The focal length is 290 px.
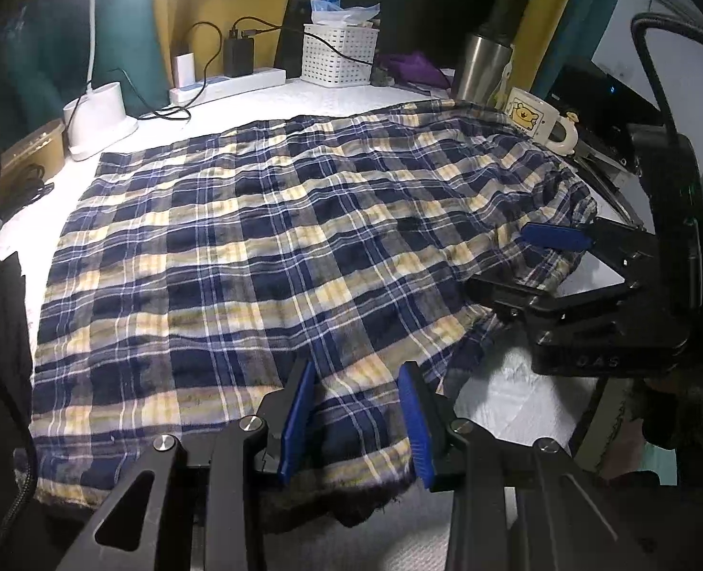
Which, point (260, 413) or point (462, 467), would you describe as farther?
point (260, 413)

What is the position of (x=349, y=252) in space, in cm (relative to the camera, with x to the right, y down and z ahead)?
(-0.1, -1.9, 16.1)

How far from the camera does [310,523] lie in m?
0.08

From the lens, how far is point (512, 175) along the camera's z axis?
23.9cm

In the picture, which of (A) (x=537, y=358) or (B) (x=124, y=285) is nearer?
(A) (x=537, y=358)

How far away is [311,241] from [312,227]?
0.039 ft

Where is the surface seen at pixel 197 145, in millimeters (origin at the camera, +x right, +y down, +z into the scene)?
(-140, -128, 217)

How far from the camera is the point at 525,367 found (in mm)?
144

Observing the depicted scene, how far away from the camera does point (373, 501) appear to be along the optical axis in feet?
0.30

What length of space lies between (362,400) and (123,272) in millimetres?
146

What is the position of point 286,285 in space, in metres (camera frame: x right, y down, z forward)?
(-0.032, 0.000, 0.144)

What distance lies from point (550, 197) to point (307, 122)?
248 millimetres

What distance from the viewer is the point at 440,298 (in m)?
0.15

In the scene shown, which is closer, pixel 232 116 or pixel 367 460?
pixel 367 460

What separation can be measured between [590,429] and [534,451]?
12.1cm

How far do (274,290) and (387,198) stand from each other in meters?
0.10

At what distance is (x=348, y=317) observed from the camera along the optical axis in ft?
0.45

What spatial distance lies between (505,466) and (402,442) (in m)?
0.05

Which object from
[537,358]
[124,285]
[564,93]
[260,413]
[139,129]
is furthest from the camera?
[564,93]

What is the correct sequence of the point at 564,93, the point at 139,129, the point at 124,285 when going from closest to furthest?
the point at 124,285, the point at 139,129, the point at 564,93

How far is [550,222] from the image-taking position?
0.21 m

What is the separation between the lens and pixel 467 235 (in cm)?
18.5

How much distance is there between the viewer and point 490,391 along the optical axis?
13.3 cm
